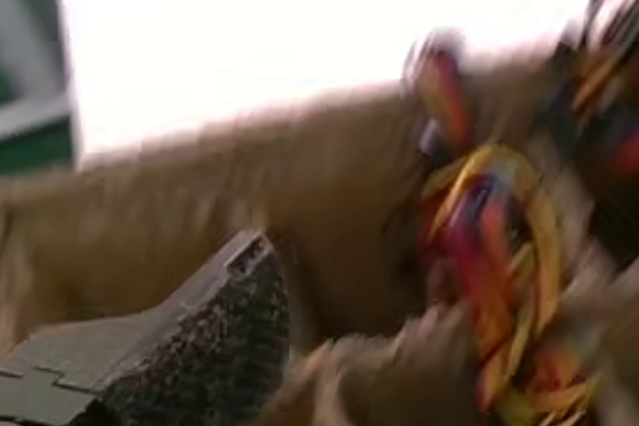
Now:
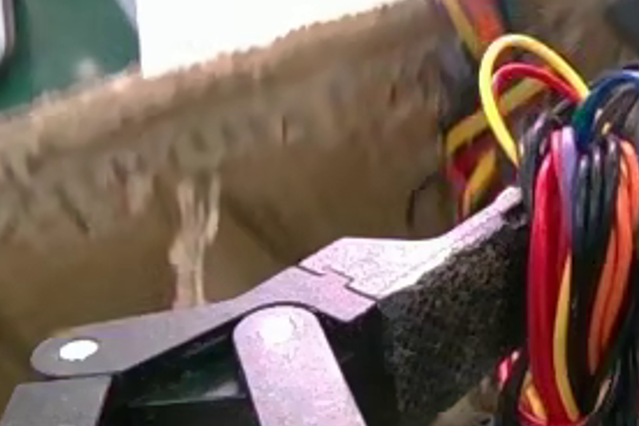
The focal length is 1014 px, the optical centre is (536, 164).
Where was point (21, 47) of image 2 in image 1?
out of view
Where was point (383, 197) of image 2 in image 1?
[364, 219]
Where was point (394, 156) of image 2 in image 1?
[375, 193]
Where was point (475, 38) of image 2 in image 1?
[447, 123]
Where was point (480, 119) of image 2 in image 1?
[446, 174]
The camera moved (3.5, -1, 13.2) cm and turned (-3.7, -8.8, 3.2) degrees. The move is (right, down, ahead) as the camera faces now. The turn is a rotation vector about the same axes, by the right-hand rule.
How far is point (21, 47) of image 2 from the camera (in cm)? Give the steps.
Same point in image 1: out of view, so can't triangulate
Depth ≈ 189.5 cm
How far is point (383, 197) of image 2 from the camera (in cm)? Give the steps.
Same point in image 1: (364, 219)
Lens distortion: small
Without the rotation = (364, 219) rotated by (3.7, 8.8, -3.2) degrees = (523, 158)
Parallax in x = 523 - 383 = 140 px
Pixels from centre = 523 - 536 = -13 px
Depth = (focal length · move right - pixels from centre · move ahead) / parallax = (1014 · 3.5 - (-13) · 13.2) / 140 = (3549 - (-171.6)) / 140 = 3720.6 / 140 = 26.6 cm
